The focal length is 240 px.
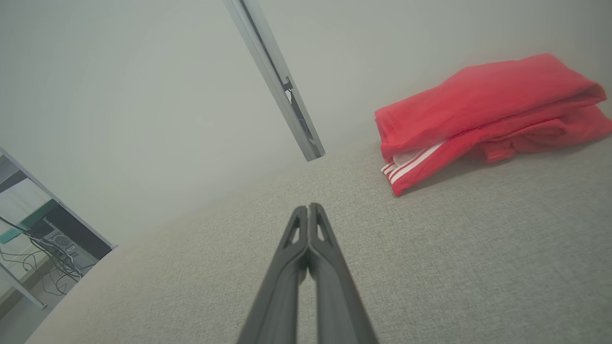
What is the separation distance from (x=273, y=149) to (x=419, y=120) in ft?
1.797

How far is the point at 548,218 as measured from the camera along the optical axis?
171 millimetres

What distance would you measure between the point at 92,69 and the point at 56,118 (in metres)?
0.231

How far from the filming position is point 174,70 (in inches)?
26.16

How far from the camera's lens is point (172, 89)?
689 mm

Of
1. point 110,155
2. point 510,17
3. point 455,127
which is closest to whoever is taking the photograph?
point 455,127

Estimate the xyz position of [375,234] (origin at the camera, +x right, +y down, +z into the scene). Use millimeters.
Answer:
(69, 45, 236)

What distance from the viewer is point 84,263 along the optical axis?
136.9 centimetres

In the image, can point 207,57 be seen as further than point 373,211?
Yes

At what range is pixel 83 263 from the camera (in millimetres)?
1367

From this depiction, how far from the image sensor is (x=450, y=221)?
210 mm

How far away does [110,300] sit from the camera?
40.2cm

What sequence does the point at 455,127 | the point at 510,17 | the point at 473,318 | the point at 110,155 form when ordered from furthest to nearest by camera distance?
1. the point at 110,155
2. the point at 510,17
3. the point at 455,127
4. the point at 473,318

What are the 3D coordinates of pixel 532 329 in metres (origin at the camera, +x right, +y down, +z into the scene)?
(0.133, 0.082, 0.131)

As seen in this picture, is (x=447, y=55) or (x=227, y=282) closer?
(x=227, y=282)

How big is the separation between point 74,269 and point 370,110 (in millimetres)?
1839

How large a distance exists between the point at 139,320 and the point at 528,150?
51.4 cm

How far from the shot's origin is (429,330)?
157 millimetres

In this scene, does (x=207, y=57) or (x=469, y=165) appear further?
(x=207, y=57)

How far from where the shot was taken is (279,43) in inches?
24.60

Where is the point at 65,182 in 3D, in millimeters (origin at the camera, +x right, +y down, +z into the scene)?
(-893, -26, 841)

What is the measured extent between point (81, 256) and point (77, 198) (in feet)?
2.475

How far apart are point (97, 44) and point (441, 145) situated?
893 mm
